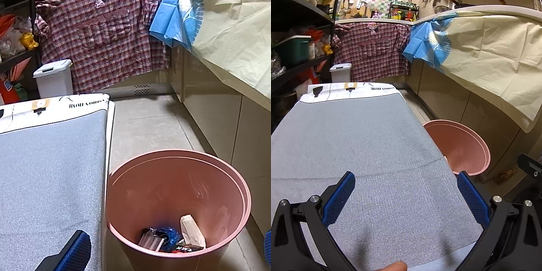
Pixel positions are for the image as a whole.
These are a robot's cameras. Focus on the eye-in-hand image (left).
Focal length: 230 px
the pink bin at (195, 166) camera depth	45.1 centimetres
point (251, 170) vs point (157, 13) farther	point (157, 13)
lens-to-point (255, 142) distance	45.0 centimetres
point (170, 103) depth (from camera)	141.1 centimetres
distance camera to point (157, 201)	49.3 centimetres
closer: point (42, 93) or point (70, 151)	point (70, 151)
direct distance the pink bin at (195, 166)–point (255, 142)	14.8 centimetres
point (251, 170) to point (157, 201) dist	23.3 centimetres
